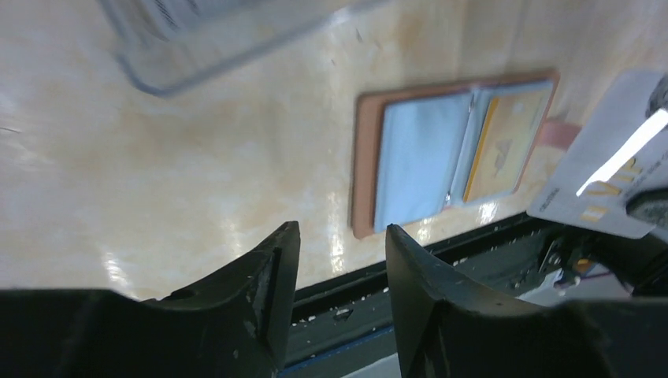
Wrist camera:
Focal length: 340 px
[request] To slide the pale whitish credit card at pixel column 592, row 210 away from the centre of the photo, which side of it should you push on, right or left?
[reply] left
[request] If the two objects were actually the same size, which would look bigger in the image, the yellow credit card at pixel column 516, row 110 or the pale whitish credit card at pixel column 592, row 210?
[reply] the pale whitish credit card
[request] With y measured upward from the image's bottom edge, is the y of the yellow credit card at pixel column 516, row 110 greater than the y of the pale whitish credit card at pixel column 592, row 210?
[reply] yes
